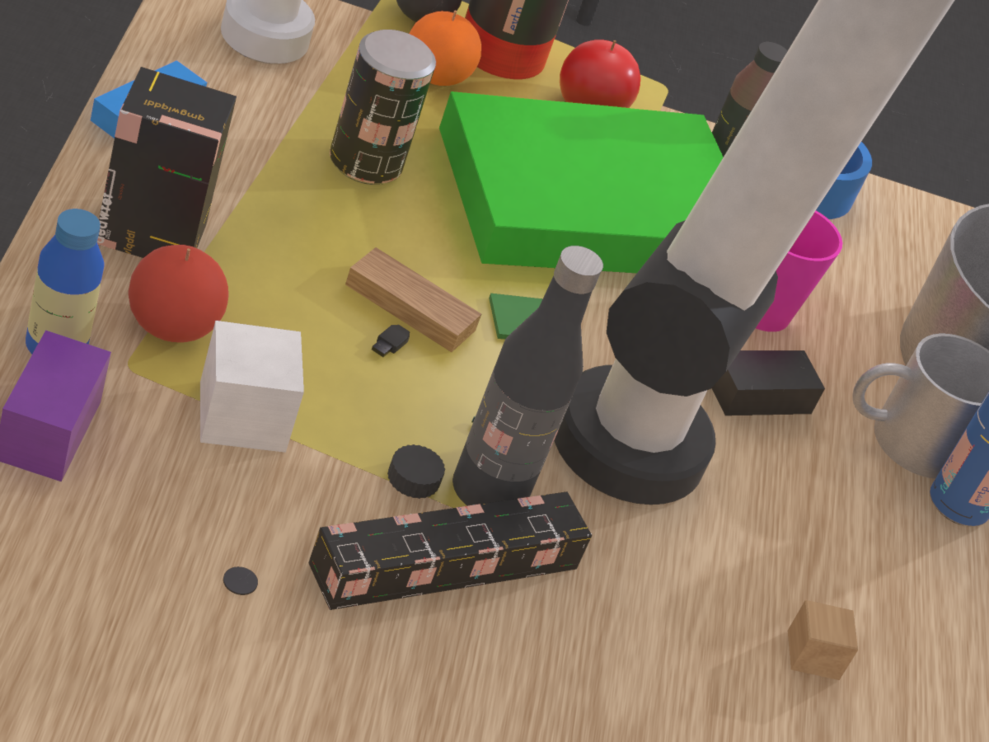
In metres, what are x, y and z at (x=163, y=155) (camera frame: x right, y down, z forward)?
(-0.251, -0.164, 1.567)

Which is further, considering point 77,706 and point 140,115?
point 140,115

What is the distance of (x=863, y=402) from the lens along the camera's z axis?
1.701 meters

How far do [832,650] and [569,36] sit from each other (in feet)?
7.174

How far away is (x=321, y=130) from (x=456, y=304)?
250mm

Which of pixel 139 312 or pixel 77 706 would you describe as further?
pixel 139 312

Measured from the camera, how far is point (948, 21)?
3.940 meters

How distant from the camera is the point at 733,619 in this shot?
1.529m

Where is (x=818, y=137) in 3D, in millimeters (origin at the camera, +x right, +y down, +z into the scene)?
(215, -155, 1369)

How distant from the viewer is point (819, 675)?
1.510m

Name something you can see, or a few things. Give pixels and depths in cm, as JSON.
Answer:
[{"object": "coin", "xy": [240, 580], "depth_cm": 142.3}, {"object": "block", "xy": [413, 299], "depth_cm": 166.0}]

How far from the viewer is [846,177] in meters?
1.910

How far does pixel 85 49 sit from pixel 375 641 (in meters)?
1.918

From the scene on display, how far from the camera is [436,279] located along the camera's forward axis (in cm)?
171.6

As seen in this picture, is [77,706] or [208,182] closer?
[77,706]

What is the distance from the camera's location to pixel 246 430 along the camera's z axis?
4.938ft

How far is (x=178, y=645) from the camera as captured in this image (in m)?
1.371

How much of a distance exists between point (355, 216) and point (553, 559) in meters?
0.400
